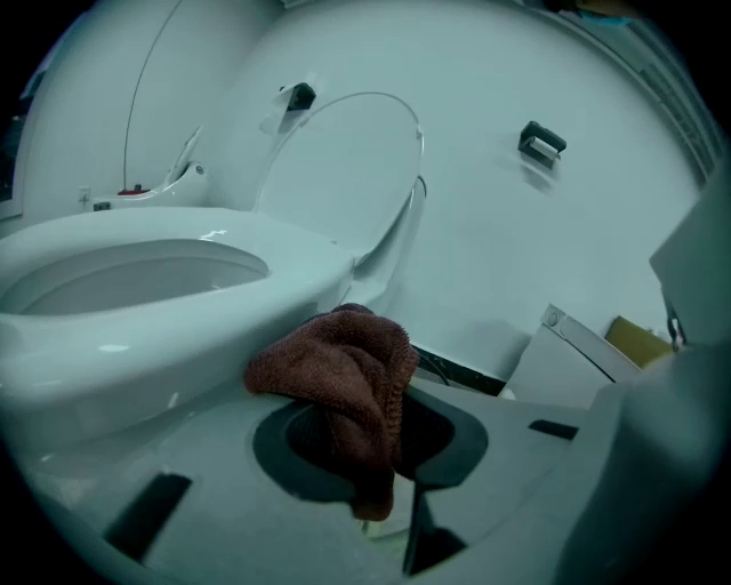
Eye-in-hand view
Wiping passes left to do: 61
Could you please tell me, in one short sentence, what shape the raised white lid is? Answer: The raised lid is oval.
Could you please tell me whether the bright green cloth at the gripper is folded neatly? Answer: The cloth is brown, not green, and it's crumpled.
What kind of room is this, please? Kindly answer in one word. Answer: Bathroom
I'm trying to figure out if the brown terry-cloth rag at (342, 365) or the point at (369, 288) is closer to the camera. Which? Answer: The brown terry-cloth rag at (342, 365)
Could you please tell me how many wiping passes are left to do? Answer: 61 wiping passes
